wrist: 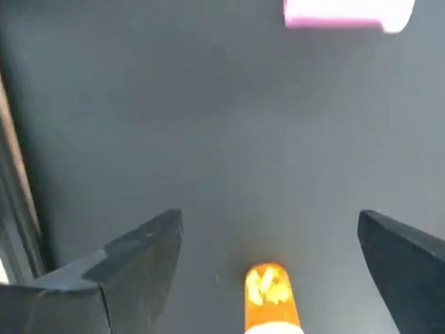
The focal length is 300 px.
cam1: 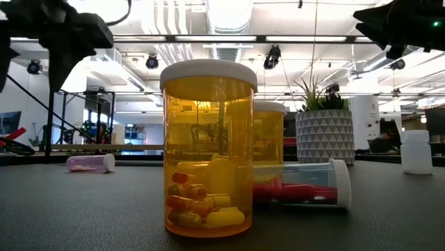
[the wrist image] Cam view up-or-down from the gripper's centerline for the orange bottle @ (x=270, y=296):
down
